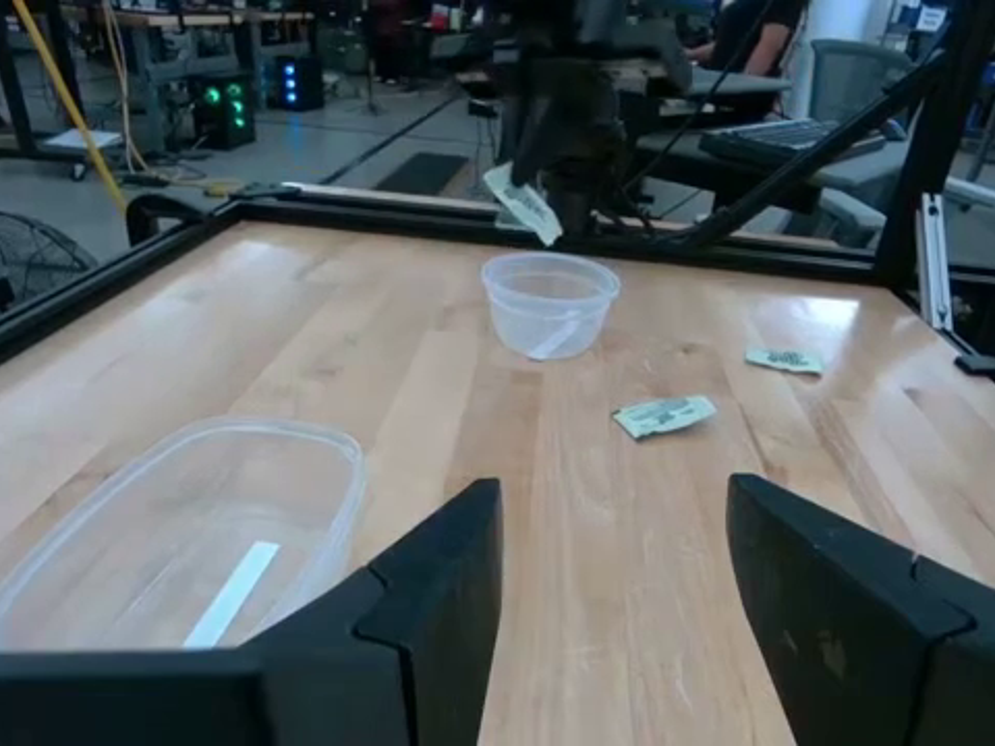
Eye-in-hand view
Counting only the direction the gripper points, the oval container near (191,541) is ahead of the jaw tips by 17.3 centimeters.
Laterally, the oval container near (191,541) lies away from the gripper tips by 17.9 centimeters to the left.
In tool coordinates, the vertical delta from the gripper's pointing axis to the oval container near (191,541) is 12.4 centimeters down.
